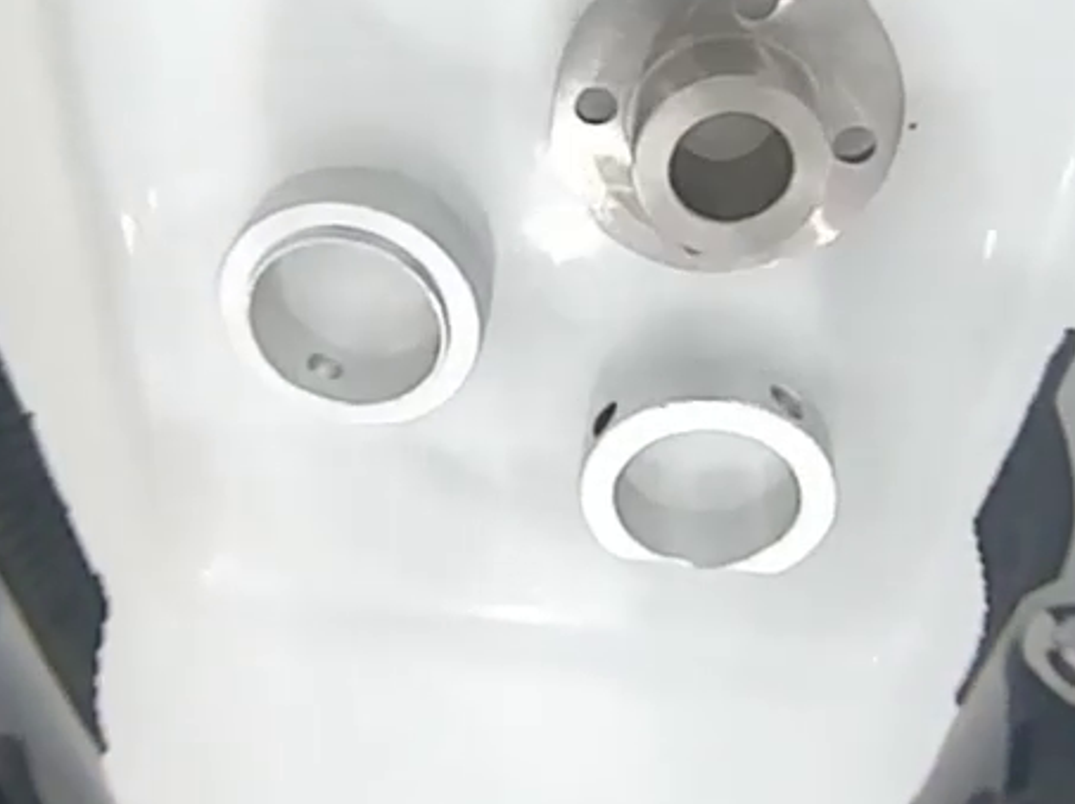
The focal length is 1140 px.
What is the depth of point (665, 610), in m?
0.257
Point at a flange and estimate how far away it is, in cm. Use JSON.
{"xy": [724, 91], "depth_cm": 16.3}
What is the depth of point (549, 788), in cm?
30.0
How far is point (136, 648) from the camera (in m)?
0.291
